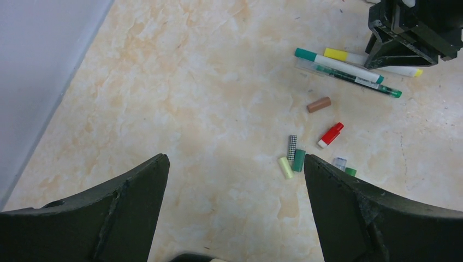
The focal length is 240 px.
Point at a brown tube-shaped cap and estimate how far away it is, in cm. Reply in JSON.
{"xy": [322, 103], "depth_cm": 32.2}
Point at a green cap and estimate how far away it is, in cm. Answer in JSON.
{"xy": [298, 163], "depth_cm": 31.8}
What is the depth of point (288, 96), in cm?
34.4
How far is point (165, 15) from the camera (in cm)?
41.7
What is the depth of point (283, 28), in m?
0.360
